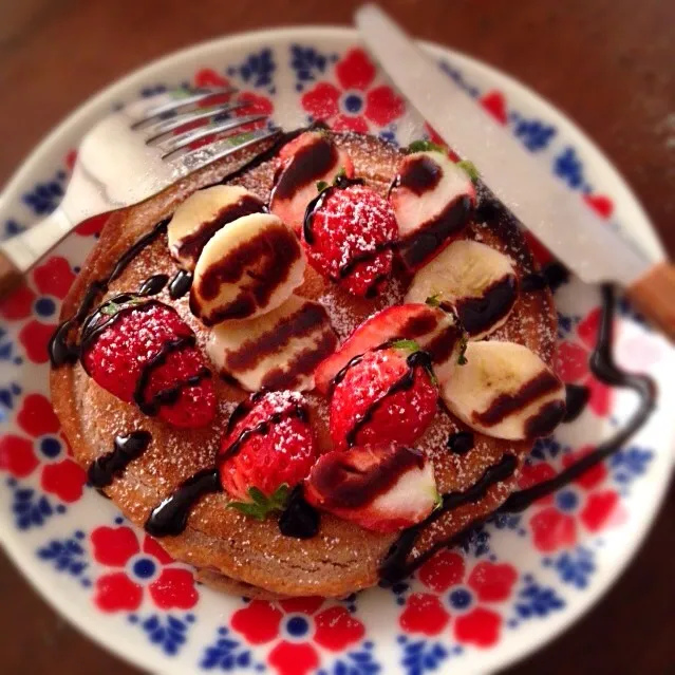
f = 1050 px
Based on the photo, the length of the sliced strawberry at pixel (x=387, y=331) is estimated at 0.043 m.
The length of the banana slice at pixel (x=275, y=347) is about 0.037 m.
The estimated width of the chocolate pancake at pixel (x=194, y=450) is 0.146 m.
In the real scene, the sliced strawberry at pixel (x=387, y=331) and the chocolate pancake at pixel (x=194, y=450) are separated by 0.068 m, point to point.
